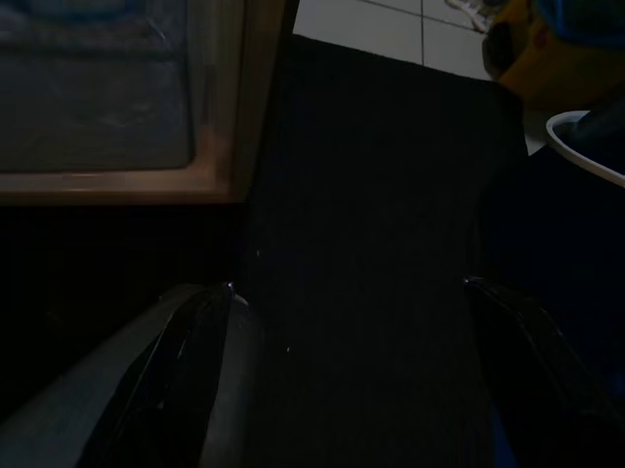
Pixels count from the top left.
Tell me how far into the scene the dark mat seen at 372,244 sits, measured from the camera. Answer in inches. approximately 16.4 inches
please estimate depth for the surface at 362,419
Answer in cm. approximately 36.4 centimeters
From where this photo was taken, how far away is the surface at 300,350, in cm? approximately 36.5 centimeters
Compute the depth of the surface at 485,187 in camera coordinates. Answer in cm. approximately 47.7 centimeters
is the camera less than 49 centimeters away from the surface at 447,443 yep
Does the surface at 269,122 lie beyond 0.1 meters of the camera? yep
